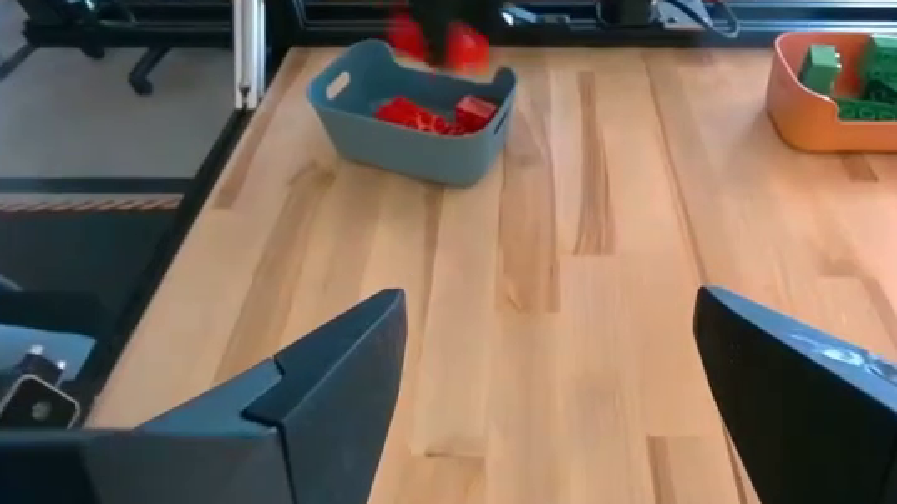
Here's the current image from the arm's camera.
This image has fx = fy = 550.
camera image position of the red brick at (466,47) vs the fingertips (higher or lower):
higher
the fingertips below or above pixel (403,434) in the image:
above
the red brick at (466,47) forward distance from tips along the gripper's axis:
10.4 inches
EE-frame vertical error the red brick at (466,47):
up: 1.6 inches
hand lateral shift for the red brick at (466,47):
left: 1.6 inches
